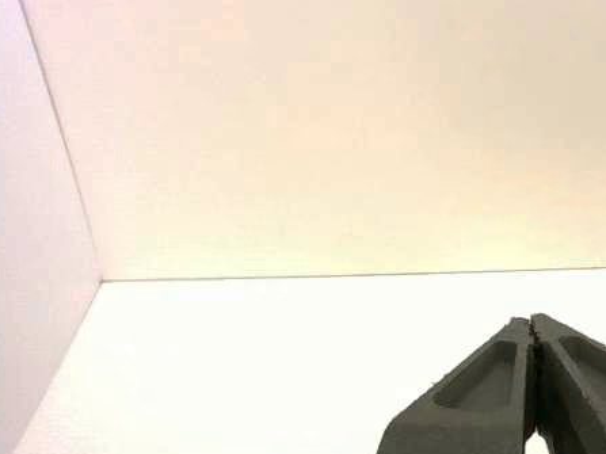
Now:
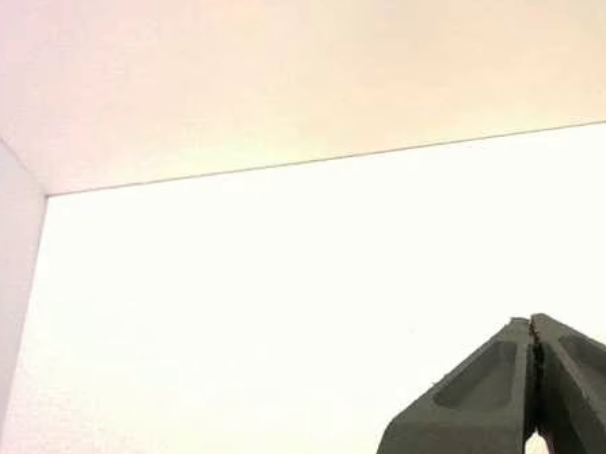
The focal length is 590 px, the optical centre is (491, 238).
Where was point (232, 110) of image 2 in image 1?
[280, 219]
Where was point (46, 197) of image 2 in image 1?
[101, 281]
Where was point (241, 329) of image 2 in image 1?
[253, 398]
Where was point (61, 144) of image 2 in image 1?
[132, 233]
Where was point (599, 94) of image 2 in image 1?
[586, 240]
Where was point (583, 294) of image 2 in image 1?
hidden
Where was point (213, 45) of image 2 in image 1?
[280, 161]
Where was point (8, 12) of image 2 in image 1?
[137, 118]
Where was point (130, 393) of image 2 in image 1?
[138, 442]
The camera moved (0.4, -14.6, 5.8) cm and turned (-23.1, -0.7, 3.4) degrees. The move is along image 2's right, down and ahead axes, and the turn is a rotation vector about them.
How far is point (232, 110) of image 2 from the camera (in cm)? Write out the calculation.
Match in image 1: (280, 219)
Lens distortion: small
Corrected for the turn = (280, 219) rotated by (23.1, 0.7, -3.4) degrees = (260, -21)
Shift in y = -21 - 110 = -131 px
Pixels from centre = -21 - 238 = -259 px
Depth = (focal length * move down - pixels from centre * move ahead) / shift = (590 * (-14.6) - (-259) * 5.8) / (-131) = (-8614 - (-1502.2)) / (-131) = -7111.8 / (-131) = 54.3 cm
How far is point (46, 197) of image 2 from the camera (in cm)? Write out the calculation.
Match in image 1: (101, 281)
Lens distortion: too large to triangulate
Depth ~ 57.6 cm
